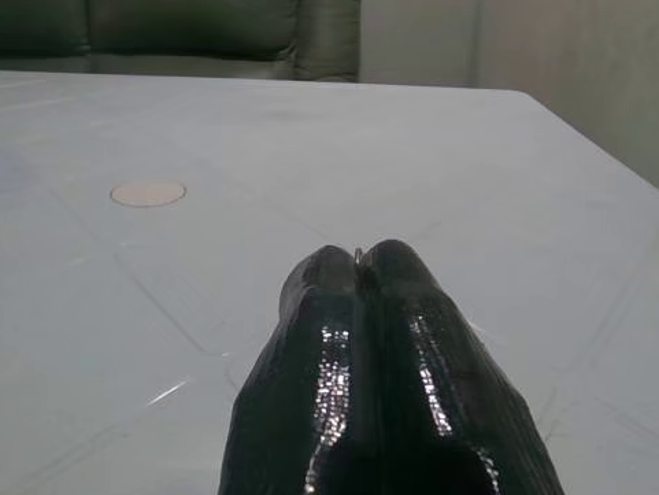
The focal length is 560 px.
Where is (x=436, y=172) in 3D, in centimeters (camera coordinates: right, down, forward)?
(8.1, -5.8, 42.7)

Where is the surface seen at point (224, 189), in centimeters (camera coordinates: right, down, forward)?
(-7.0, -3.8, 36.6)

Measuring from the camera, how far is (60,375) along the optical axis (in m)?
0.198

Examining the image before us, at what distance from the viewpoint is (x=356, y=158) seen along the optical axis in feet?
1.451

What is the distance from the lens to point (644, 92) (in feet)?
2.634

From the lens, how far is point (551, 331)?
9.59 inches

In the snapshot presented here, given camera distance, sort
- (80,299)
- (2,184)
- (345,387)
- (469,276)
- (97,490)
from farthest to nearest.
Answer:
(2,184), (469,276), (80,299), (97,490), (345,387)

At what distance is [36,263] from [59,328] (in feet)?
0.199

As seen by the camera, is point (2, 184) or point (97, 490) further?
point (2, 184)

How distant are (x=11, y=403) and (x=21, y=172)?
24.7 centimetres

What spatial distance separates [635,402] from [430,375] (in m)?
0.178

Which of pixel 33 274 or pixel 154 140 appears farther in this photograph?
pixel 154 140

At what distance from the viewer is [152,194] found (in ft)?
1.163

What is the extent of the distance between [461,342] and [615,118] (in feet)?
3.038

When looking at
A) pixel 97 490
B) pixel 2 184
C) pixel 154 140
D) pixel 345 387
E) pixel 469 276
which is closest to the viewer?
pixel 345 387

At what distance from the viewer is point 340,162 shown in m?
0.433

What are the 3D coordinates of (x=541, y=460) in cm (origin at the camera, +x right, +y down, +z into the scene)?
(2.4, 2.4, 6.3)

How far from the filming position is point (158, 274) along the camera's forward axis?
264mm

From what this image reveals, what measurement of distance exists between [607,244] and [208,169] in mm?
265

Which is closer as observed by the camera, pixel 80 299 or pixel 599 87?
pixel 80 299

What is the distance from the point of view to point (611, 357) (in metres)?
0.229

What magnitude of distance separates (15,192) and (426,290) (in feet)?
1.135

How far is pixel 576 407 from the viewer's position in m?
0.203
